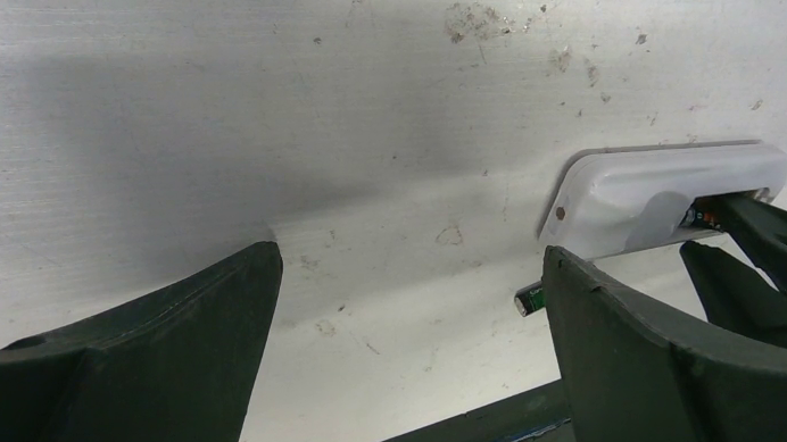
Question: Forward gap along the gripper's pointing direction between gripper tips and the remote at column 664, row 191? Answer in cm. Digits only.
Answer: 4.5

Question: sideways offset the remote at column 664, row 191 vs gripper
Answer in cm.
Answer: 9.9 right

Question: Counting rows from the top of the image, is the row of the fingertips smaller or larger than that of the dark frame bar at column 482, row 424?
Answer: Smaller.

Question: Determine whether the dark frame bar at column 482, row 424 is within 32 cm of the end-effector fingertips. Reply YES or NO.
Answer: YES.

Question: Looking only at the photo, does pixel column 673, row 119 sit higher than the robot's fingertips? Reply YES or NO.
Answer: YES.

